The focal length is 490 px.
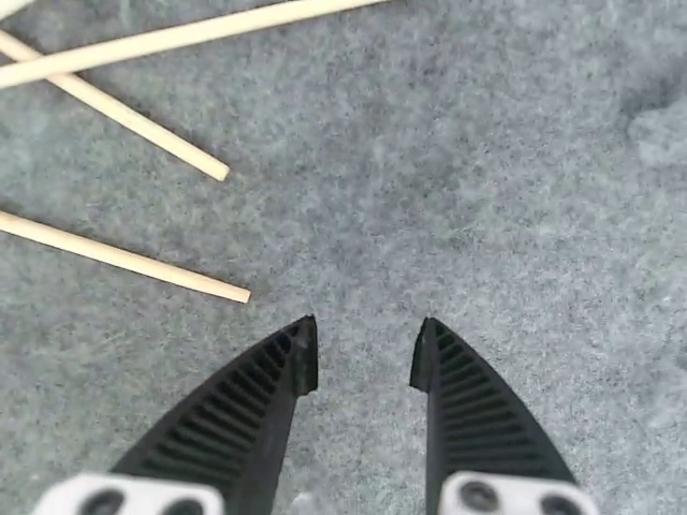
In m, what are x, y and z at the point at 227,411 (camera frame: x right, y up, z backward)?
(-0.022, -0.032, -0.097)

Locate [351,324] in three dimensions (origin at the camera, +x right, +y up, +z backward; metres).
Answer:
(0.004, -0.026, -0.177)

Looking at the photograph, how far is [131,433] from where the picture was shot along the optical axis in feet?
0.564

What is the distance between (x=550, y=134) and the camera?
0.179m

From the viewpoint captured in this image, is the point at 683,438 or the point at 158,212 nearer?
the point at 158,212

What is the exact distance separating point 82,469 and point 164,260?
3.13 inches

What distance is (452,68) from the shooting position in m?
0.170

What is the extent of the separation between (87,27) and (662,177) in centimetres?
21.0

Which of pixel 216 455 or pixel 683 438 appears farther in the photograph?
pixel 683 438

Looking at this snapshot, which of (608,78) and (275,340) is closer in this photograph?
(275,340)

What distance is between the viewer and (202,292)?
168 millimetres

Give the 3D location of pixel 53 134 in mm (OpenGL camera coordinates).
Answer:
(-90, 37, -154)

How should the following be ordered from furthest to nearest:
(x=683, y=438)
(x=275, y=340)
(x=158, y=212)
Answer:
(x=683, y=438), (x=158, y=212), (x=275, y=340)

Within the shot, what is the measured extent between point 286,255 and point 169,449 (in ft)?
0.301

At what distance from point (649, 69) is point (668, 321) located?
10.0 centimetres

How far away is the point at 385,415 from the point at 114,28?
16.1 centimetres

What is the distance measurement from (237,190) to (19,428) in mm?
109

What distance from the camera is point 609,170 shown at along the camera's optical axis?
0.185 metres

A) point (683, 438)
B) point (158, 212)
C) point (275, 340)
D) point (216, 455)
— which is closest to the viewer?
point (216, 455)

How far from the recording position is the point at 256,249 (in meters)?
0.168

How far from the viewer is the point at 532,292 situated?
18.7cm

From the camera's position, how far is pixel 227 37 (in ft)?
0.517

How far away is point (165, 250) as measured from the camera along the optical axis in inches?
6.45
